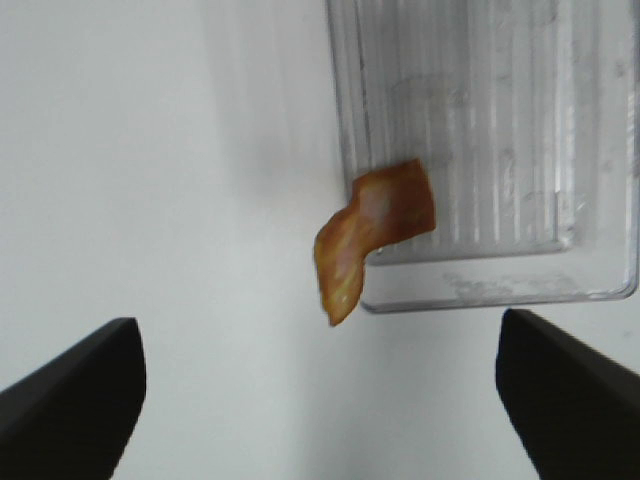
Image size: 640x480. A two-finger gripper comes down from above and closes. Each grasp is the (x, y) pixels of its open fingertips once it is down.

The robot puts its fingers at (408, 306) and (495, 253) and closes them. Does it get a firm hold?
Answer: No

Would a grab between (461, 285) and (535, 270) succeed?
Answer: No

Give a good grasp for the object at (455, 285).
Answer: [[473, 324], [487, 231]]

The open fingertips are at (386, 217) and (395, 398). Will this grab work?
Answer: No

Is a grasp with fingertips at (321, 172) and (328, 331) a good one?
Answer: Yes

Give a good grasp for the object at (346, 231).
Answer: [[293, 257], [383, 250]]

